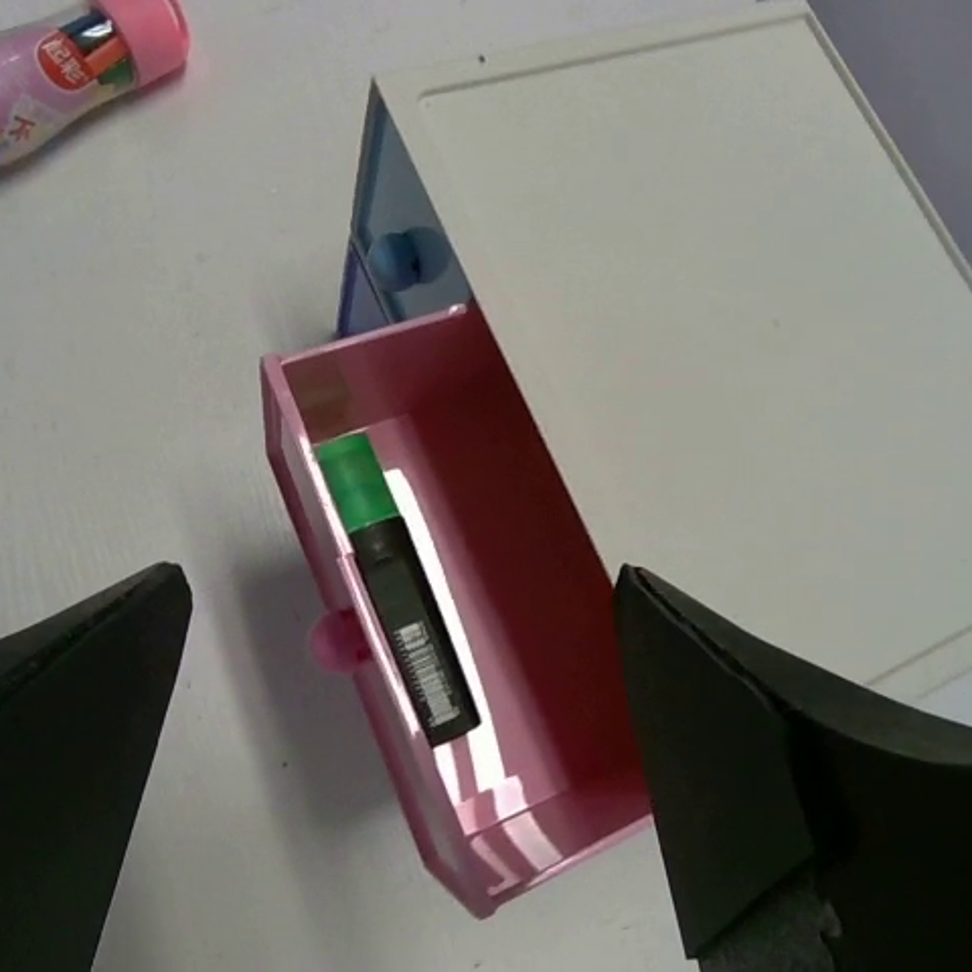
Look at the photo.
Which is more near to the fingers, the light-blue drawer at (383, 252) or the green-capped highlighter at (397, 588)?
the green-capped highlighter
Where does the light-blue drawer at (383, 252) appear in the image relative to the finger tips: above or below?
above
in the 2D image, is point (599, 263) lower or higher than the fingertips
higher
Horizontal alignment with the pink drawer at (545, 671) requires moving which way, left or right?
right
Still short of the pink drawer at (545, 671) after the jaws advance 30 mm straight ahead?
yes
